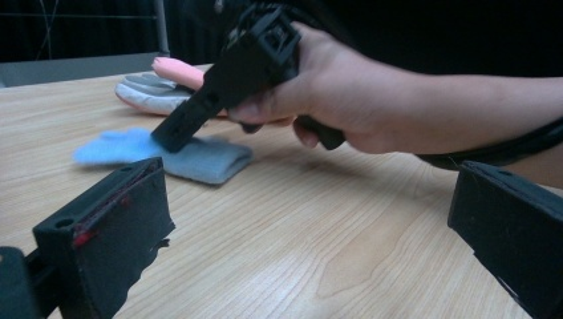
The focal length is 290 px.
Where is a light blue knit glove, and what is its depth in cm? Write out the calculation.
Location: (211, 158)
Endpoints: (88, 142), (245, 165)
Size in pixels = √((245 - 88)² + (165 - 142)²) = 159 px
Real size ≈ 13.2 cm
Depth = focal length × real size / size in pixels = 290 × 13.2 / 159 = 24.1 cm
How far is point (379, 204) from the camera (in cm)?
22.0
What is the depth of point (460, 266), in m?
0.171
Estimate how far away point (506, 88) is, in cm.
17.5
